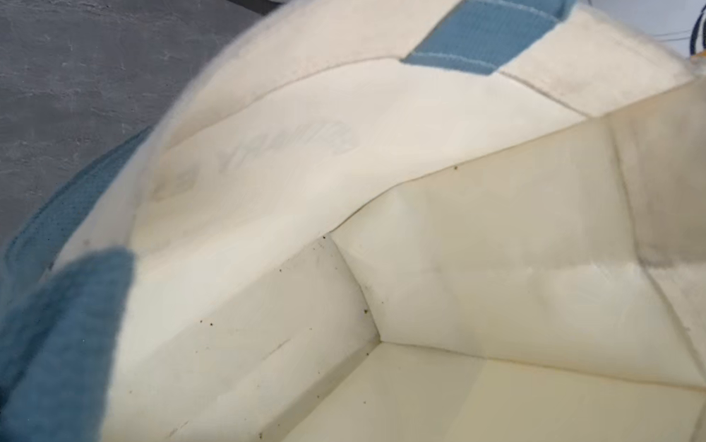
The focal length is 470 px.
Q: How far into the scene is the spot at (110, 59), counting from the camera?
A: Estimated at 29.6 cm.
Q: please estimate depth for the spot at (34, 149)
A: Around 25.4 cm.
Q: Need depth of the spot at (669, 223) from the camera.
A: Around 20.3 cm.
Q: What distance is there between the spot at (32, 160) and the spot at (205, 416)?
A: 18.3 cm or so.
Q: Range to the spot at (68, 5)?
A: I'd say 28.6 cm.
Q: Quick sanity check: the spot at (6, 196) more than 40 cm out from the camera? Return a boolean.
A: False
